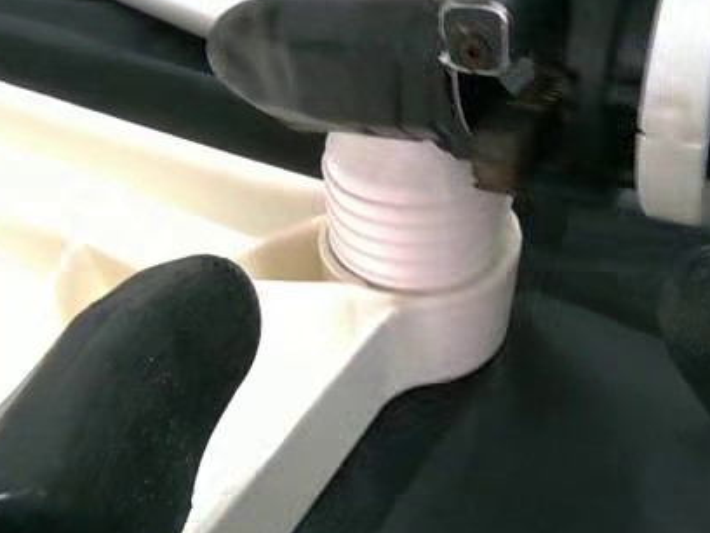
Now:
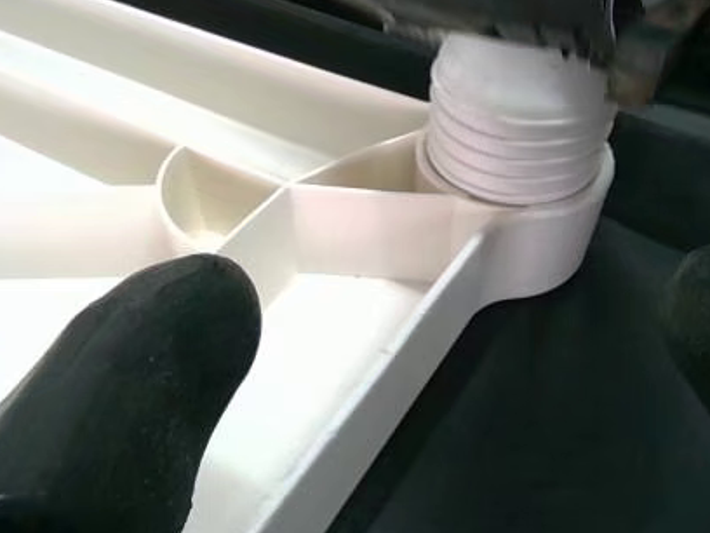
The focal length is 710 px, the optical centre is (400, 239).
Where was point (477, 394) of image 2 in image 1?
[381, 489]
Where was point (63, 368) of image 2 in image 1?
on the gripper
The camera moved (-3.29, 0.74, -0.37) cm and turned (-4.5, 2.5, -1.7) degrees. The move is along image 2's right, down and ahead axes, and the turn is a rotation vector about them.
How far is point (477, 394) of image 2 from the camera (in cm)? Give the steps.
In image 1: (381, 489)
Lens distortion: small
Corrected for the turn = (381, 489) rotated by (4.5, -2.5, 1.7) degrees = (344, 427)
Disparity in x = 344 - 477 = -133 px
Pixels from centre = 344 - 400 = -56 px
Depth = (focal length × move right - pixels from centre × move ahead) / disparity = (710 × (-3.29) - (-56) × (-0.37)) / (-133) = (-2335.9 - 20.72) / (-133) = -2356.62 / (-133) = 17.7 cm
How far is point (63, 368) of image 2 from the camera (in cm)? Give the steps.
In image 1: it moves with the camera, so can't triangulate
Estimated depth ≈ 6.7 cm
